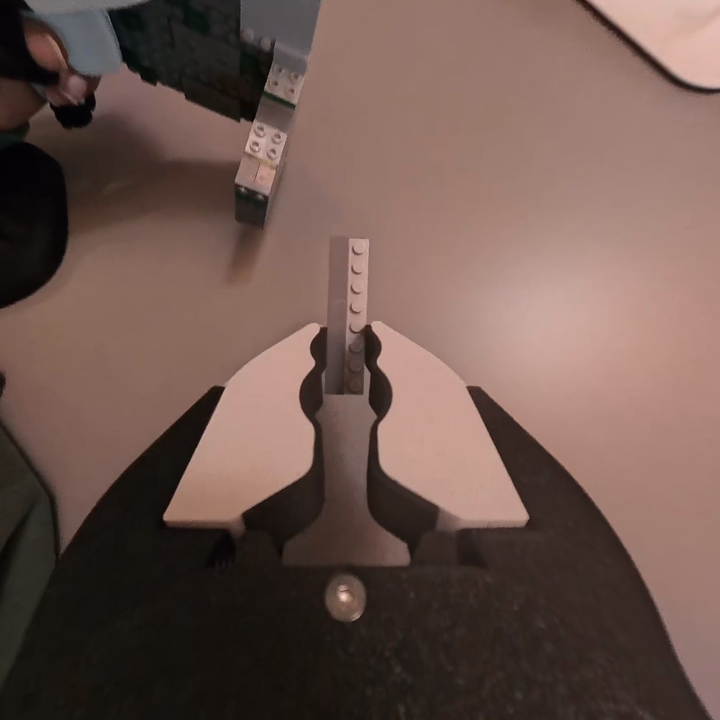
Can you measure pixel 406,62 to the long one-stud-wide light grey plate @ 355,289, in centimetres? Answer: Approximately 21.2 cm.
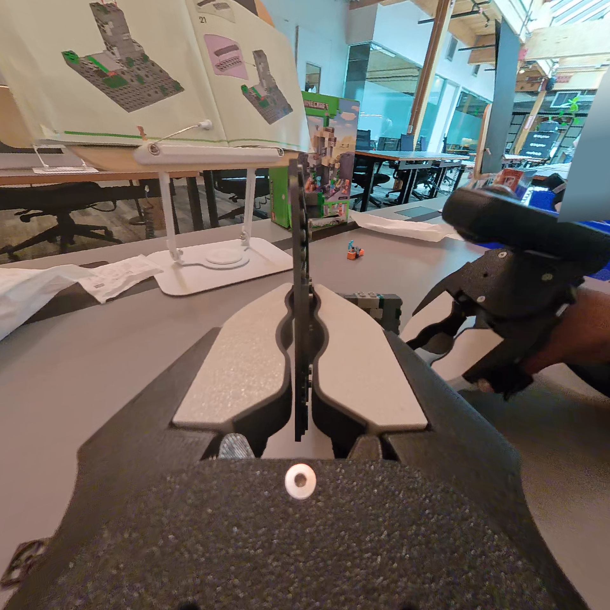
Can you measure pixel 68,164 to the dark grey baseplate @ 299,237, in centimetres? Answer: Approximately 181.1 cm.
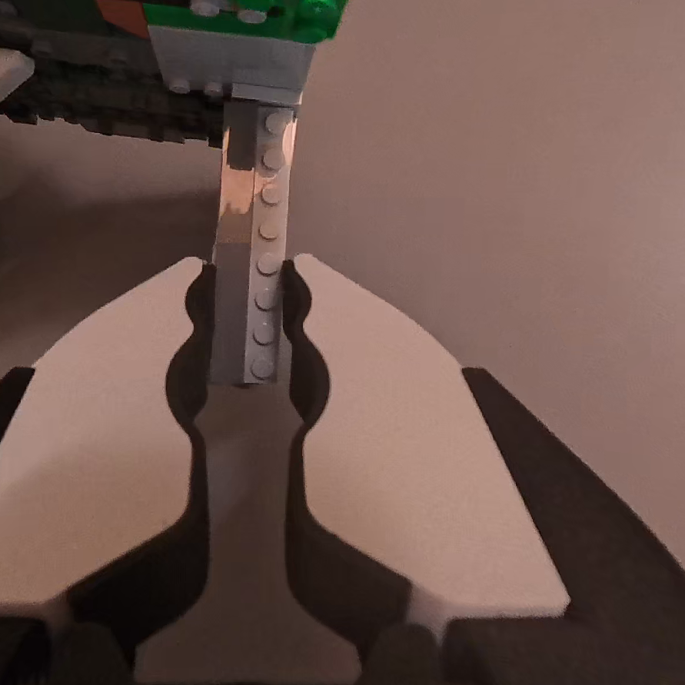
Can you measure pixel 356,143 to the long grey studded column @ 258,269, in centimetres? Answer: Approximately 9.9 cm.
